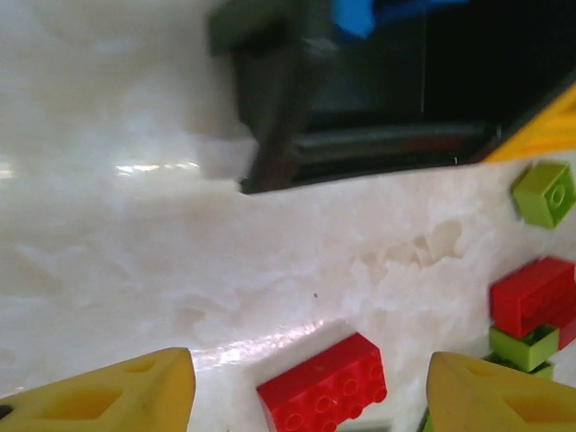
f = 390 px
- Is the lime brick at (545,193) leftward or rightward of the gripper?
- Right.
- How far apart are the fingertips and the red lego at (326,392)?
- Roughly 10.7 centimeters.
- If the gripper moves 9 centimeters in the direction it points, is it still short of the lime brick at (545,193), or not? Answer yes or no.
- Yes.
